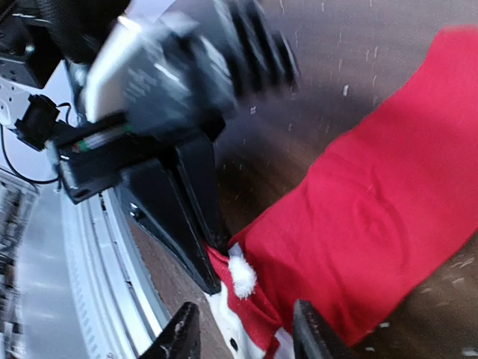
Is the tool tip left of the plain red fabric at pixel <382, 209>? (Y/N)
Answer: Y.
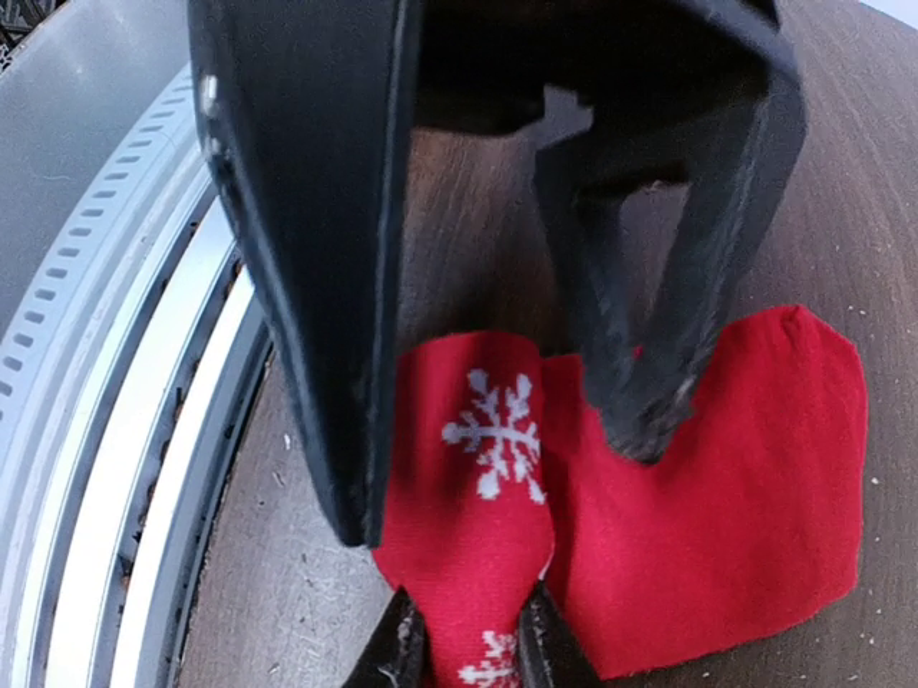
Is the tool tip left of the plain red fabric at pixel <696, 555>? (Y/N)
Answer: Y.
